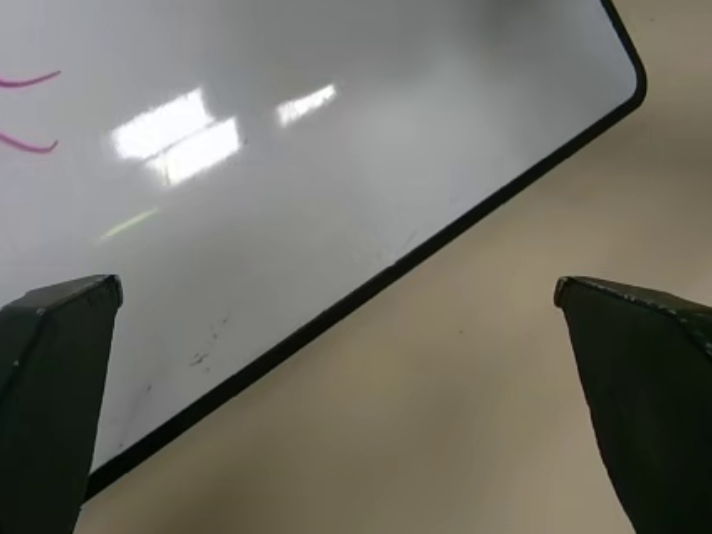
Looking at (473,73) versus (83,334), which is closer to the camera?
(83,334)

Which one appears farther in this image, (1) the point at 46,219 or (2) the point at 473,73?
(2) the point at 473,73

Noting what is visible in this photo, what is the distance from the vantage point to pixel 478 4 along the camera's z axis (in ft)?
0.720

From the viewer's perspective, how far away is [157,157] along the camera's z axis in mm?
161

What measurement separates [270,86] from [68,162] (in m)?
0.058

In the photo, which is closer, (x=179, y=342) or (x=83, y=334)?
(x=83, y=334)

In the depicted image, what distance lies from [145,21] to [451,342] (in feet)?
0.389

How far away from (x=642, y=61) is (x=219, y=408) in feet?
0.726

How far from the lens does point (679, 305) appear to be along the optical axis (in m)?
0.084

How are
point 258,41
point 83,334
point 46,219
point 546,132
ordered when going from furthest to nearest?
point 546,132 → point 258,41 → point 46,219 → point 83,334

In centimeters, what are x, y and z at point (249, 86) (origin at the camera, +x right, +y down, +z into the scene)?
(-2.9, -4.9, 17.6)

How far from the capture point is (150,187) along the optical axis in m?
0.160

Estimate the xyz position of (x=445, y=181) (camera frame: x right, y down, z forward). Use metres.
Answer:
(0.027, -0.026, 0.205)

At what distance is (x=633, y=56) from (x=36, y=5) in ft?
0.686

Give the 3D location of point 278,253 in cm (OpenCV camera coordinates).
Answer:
(-2.1, -0.4, 17.5)

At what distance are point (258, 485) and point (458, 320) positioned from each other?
0.239ft

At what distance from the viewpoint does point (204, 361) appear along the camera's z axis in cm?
16.2

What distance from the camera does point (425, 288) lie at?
19.7 centimetres

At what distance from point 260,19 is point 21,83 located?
0.066m

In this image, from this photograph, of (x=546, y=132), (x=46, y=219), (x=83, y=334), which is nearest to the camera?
(x=83, y=334)

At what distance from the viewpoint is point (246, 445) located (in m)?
0.162

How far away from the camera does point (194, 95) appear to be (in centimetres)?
16.8

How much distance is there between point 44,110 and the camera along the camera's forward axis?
14.9cm
